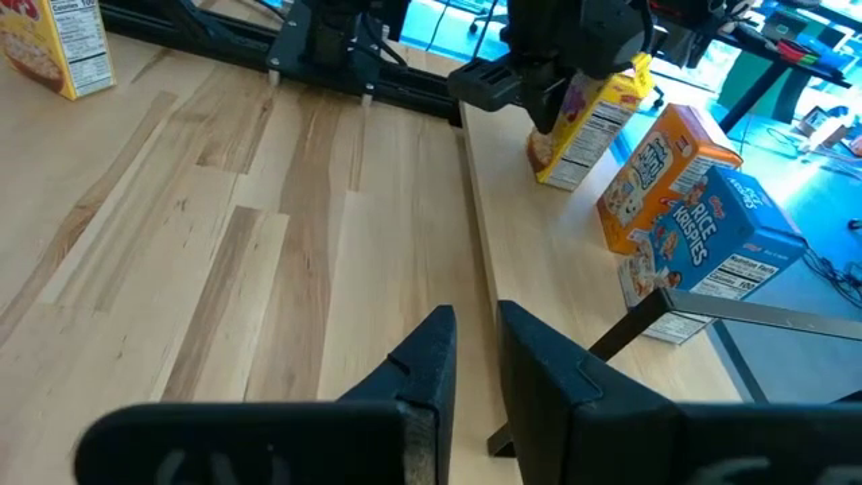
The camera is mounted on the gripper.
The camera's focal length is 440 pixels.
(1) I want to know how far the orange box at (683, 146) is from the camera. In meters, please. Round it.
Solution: 0.34 meters
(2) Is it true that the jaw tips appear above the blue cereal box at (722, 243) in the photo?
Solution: no
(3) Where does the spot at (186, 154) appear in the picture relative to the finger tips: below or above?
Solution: above
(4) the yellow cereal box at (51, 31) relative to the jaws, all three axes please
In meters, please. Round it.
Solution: left: 0.31 meters; up: 0.09 meters; forward: 0.28 meters
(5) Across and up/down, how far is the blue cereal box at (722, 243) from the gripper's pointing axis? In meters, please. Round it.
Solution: right: 0.18 meters; down: 0.04 meters
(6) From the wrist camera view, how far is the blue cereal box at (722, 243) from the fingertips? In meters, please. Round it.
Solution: 0.25 meters
